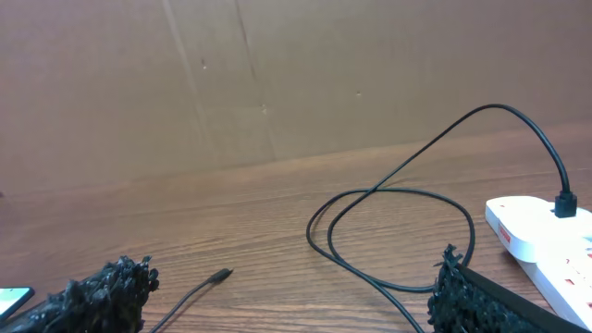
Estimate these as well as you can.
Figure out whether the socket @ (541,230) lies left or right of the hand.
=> right
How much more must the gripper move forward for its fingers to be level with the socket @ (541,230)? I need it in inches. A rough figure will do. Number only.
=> 6
